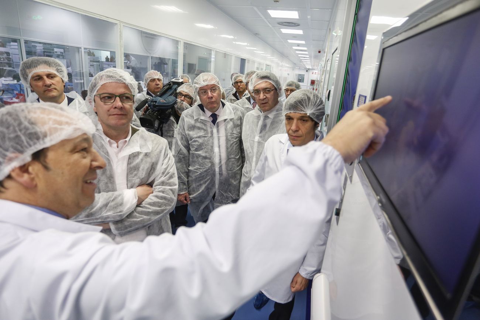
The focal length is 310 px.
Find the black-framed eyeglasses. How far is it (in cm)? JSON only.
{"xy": [113, 97], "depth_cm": 129.9}
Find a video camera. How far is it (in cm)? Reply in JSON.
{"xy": [160, 106], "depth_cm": 207.4}
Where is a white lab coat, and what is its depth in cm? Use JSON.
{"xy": [318, 248], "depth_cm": 131.6}
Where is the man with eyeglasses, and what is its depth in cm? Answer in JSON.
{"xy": [127, 166], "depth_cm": 123.8}
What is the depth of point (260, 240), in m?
0.604
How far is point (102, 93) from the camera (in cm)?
129.7
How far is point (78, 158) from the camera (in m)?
0.772
